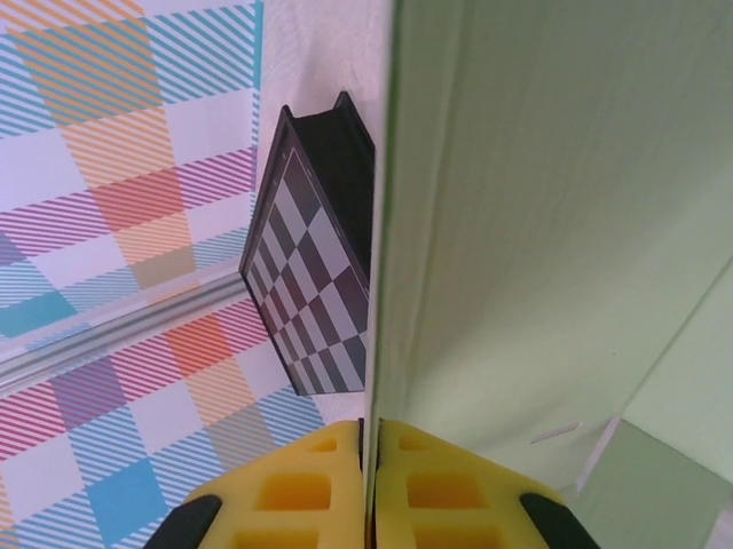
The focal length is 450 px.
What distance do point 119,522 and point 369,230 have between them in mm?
629

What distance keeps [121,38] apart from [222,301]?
1.668 feet

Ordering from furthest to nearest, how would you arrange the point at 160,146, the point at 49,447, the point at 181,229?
the point at 49,447 > the point at 181,229 > the point at 160,146

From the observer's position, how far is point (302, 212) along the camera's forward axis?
0.303 meters

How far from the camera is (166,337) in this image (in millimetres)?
751

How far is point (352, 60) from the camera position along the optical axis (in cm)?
25.8

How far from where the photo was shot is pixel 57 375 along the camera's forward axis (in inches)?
27.16

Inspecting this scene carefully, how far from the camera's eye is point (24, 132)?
36.4 cm

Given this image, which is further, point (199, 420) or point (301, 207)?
point (199, 420)

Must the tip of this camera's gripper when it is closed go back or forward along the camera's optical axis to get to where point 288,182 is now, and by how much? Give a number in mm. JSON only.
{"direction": "forward", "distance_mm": 212}

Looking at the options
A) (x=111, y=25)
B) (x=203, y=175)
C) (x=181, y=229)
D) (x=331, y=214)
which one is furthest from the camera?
(x=181, y=229)

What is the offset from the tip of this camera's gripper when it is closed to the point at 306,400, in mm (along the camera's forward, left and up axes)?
(664, 94, -175)

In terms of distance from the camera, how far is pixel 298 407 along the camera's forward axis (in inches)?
29.49

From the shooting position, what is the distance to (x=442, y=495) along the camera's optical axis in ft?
0.233

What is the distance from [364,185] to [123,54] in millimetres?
236

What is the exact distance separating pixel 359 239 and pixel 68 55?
0.266 m

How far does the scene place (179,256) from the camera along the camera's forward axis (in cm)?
65.1

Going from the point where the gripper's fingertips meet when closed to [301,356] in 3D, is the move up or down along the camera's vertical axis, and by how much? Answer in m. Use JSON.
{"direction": "down", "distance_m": 0.048}

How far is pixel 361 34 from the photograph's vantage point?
242mm

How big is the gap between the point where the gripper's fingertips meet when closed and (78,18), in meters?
0.364

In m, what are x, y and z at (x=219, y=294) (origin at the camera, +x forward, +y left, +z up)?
(0.777, 0.245, -0.032)

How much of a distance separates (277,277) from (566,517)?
38.7 cm

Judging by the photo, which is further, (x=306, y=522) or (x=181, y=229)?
(x=181, y=229)

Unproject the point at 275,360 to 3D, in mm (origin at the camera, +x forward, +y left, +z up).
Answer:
(774, 148, -146)

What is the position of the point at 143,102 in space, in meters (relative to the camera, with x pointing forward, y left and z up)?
(0.394, 0.192, 0.154)

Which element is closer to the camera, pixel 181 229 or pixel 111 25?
pixel 111 25

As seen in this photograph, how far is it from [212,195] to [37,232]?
189 millimetres
